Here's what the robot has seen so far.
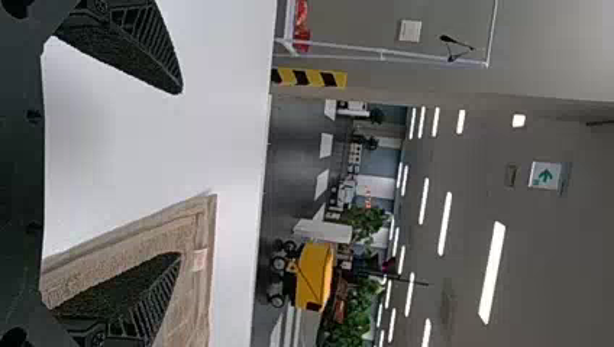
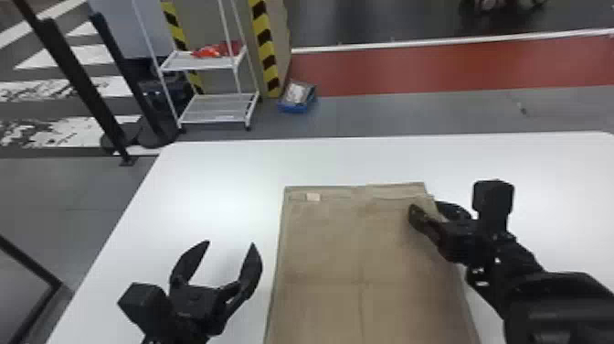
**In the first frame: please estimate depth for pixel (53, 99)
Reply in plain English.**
Pixel (53, 99) sits 0.20 metres from the camera.

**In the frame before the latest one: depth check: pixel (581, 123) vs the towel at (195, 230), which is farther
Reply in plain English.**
Comparing the towel at (195, 230) and pixel (581, 123), the more distant object is pixel (581, 123).

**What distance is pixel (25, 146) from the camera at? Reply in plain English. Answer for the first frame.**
In camera coordinates, pixel (25, 146) has a depth of 0.10 metres.

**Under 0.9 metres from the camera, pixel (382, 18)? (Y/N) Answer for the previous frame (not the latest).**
N

